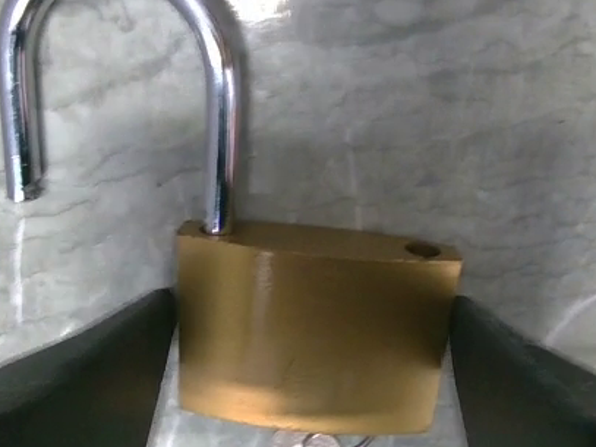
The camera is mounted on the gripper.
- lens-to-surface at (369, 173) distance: 13.9 centimeters.
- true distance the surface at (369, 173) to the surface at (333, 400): 5.7 centimeters.
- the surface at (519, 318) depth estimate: 14.9 centimeters.
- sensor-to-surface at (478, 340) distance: 11.7 centimeters.
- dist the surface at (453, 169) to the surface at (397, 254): 2.5 centimeters.
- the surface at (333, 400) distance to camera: 14.1 centimeters.
